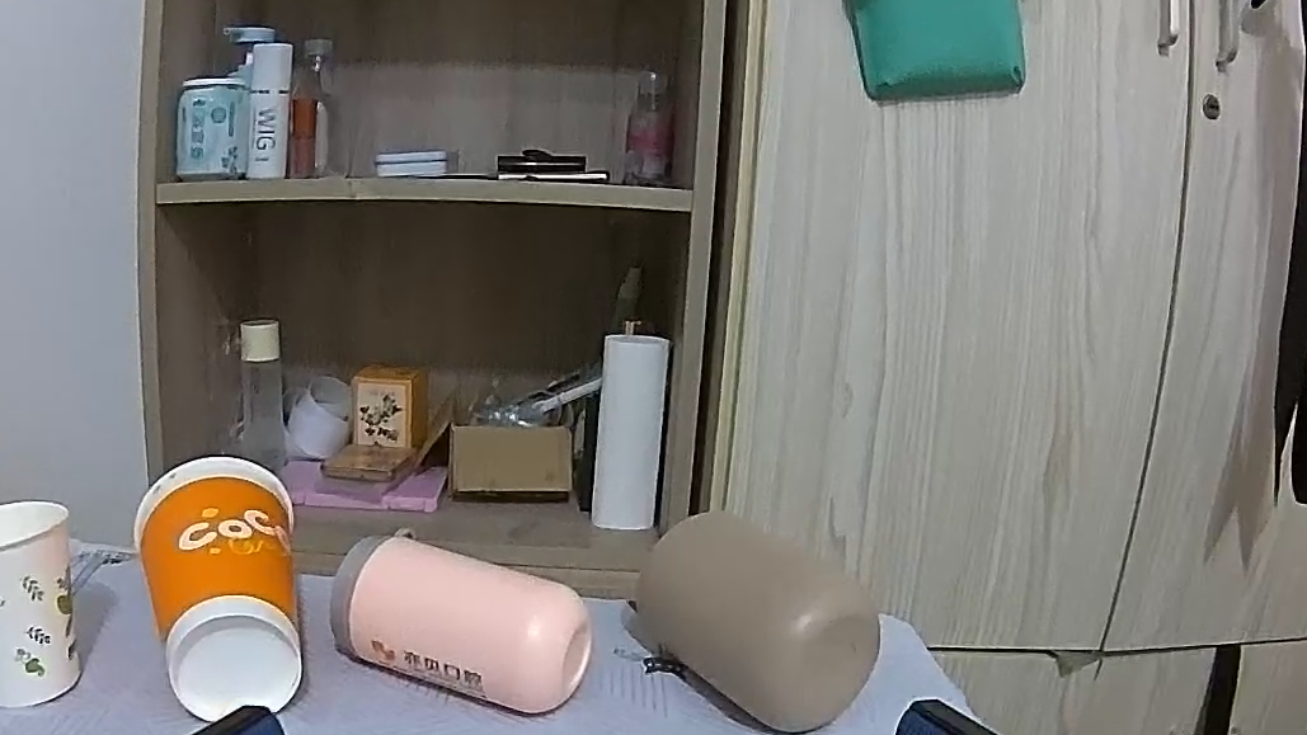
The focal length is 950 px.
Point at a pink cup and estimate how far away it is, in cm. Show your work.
Location: (465, 641)
Opposite edges: (334, 586), (589, 664)
Size in pixels = sqrt((589 - 334)**2 + (664 - 586)**2) = 267 px
True size ~ 12.3 cm
Depth = focal length * true size / size in pixels = 950 * 12.3 / 267 = 43.8 cm
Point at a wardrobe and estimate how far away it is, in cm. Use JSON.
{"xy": [1108, 317], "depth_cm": 69.4}
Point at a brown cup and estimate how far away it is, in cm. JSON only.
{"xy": [756, 623], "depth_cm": 40.9}
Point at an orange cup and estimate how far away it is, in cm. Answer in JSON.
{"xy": [224, 587], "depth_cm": 38.7}
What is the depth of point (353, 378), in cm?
97.1
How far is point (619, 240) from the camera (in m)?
1.004
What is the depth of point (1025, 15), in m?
0.618
